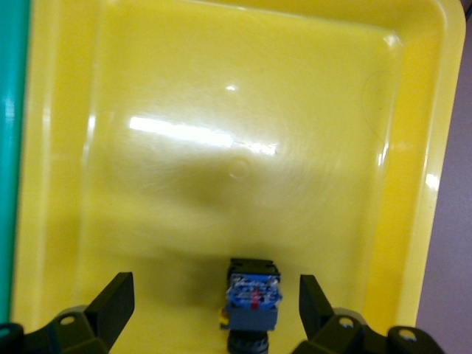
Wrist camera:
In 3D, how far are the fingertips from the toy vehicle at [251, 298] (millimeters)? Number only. 34
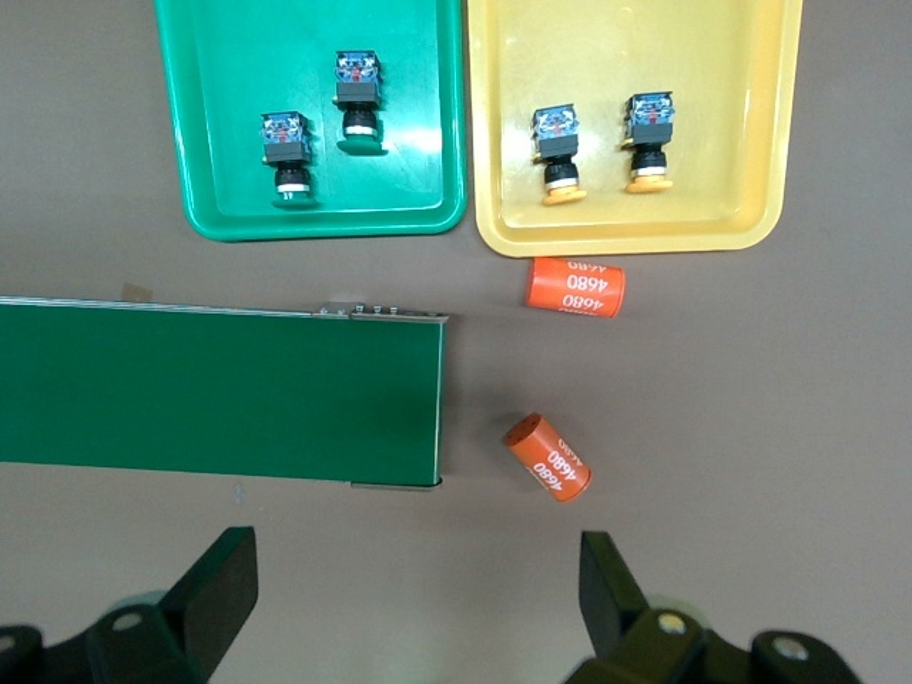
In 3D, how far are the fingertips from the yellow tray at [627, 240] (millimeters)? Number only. 393
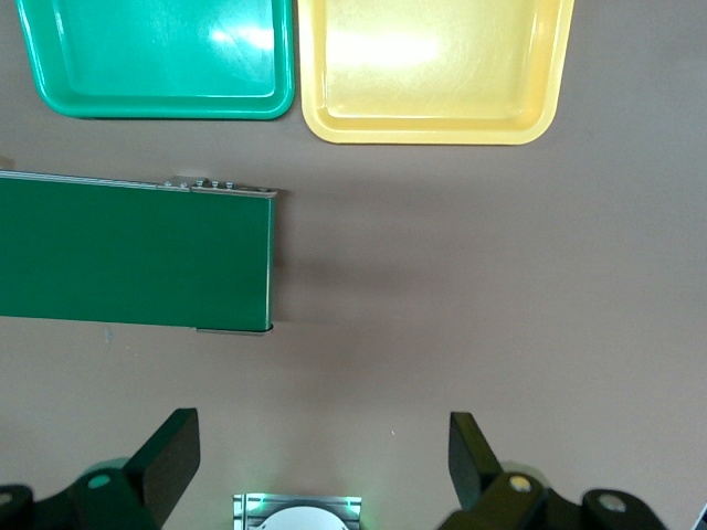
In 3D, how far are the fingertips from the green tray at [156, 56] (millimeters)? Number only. 429
